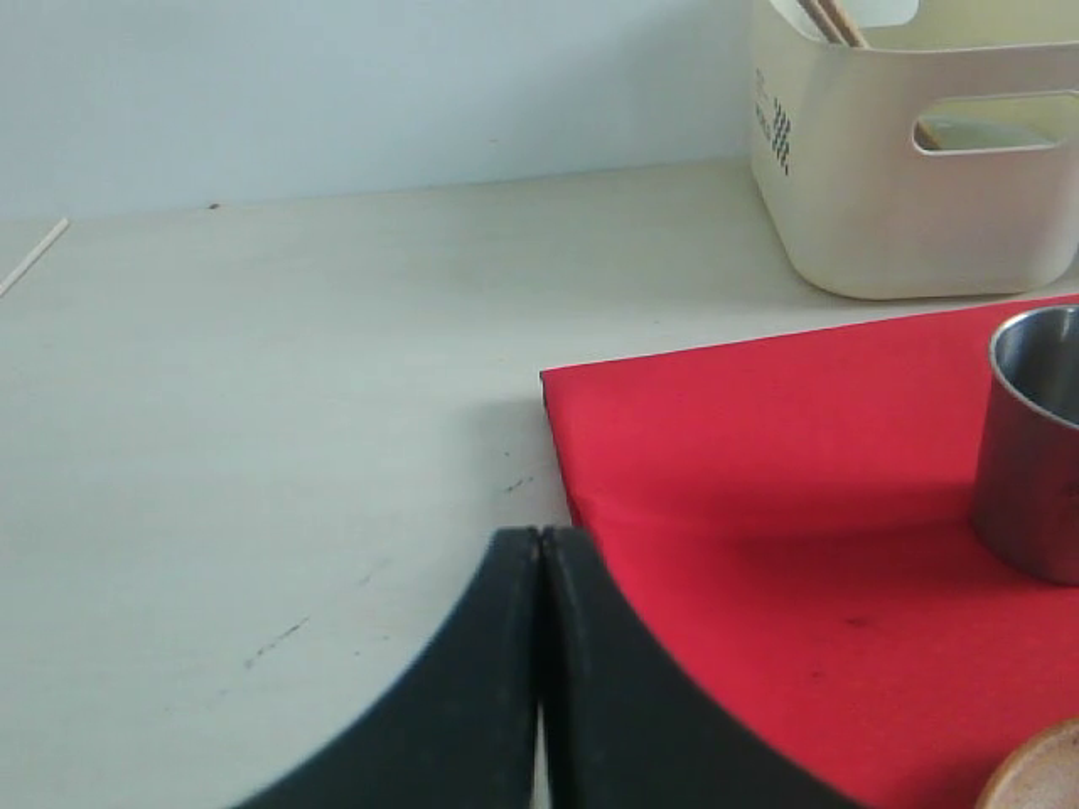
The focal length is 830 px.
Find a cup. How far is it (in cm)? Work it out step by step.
Pixel: (1024, 509)
Endpoints: (1025, 314), (1025, 570)
Size in pixels = 570 - 314 = 256 px
True size ~ 9.2 cm
Distance = focal length * true size / size in pixels = 830 * 9.2 / 256 = 29.8 cm
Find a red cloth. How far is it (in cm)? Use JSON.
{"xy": [769, 489], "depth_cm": 34.7}
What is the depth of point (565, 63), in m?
0.616
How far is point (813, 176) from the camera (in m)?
0.463
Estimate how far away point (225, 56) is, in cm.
60.5
